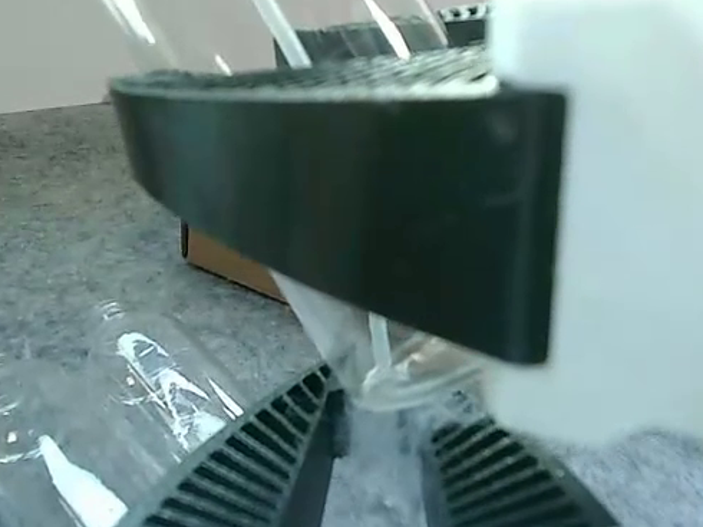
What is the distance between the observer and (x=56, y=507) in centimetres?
20.8

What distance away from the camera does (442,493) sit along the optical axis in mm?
94

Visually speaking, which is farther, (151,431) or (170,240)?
(170,240)

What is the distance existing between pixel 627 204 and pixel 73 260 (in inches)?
12.48

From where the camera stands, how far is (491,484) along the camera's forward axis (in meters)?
0.09

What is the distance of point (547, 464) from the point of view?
96 millimetres

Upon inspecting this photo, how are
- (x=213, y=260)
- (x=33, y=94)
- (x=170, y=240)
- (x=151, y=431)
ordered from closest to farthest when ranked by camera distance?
1. (x=151, y=431)
2. (x=213, y=260)
3. (x=170, y=240)
4. (x=33, y=94)

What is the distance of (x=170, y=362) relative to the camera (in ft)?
0.90

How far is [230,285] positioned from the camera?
1.061 feet

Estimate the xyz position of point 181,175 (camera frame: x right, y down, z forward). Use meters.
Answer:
(-0.019, -0.010, 0.074)

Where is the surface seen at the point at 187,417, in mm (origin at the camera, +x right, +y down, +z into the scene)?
(-62, 58, 246)

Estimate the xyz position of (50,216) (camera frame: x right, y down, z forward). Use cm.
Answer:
(-16.0, -2.5, 35.2)

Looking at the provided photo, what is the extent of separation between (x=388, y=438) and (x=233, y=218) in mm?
60

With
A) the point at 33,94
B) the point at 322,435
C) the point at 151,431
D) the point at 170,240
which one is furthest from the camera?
the point at 33,94

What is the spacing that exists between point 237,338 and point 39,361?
0.261 feet

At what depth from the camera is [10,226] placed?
339 mm

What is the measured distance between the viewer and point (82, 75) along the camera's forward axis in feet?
1.50

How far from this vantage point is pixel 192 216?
75 millimetres

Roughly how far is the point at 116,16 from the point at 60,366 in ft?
0.93

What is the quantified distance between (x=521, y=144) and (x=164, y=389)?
0.775 ft

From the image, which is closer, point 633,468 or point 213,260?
point 633,468
